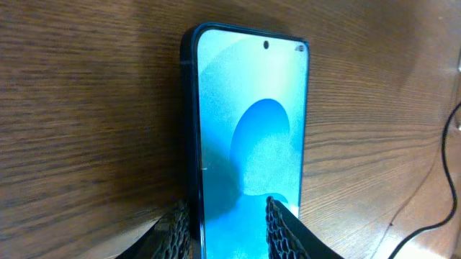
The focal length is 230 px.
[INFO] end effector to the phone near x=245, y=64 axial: 2.7 cm.
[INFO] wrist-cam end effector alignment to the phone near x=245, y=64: Right: 0.7 cm / up: 5.4 cm.
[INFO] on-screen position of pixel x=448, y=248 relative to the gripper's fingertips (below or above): Below.
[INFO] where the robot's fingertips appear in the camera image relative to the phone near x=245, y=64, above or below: Below.
